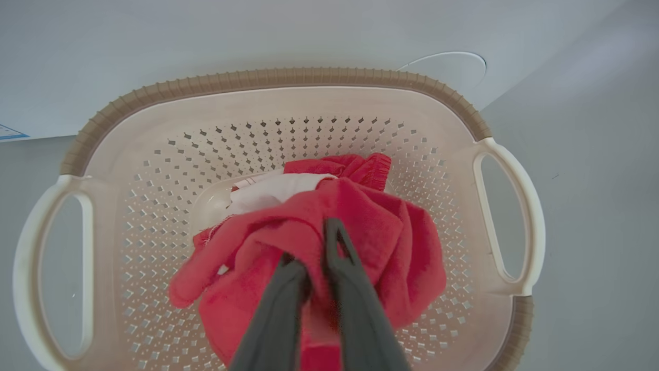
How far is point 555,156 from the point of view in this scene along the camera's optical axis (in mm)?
416

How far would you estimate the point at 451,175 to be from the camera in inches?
9.33

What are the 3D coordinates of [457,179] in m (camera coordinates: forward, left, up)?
(0.232, -0.117, 0.005)

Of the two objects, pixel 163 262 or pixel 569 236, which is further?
pixel 569 236

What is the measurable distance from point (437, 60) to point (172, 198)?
27.6 centimetres

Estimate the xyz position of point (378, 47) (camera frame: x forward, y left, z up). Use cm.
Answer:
(22.4, -4.2, 11.9)

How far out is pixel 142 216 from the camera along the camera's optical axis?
200 mm

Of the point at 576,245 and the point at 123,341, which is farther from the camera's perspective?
the point at 576,245

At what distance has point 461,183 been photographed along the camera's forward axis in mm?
228

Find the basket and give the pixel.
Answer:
(276, 78)

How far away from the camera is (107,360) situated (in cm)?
13.5

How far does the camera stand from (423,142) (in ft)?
0.837

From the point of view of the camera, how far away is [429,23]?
197mm

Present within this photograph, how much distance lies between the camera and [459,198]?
0.751 feet

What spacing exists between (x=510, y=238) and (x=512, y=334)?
0.261m

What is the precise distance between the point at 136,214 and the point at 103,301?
0.067m

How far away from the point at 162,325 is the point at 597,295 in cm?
59.9

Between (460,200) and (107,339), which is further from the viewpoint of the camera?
(460,200)
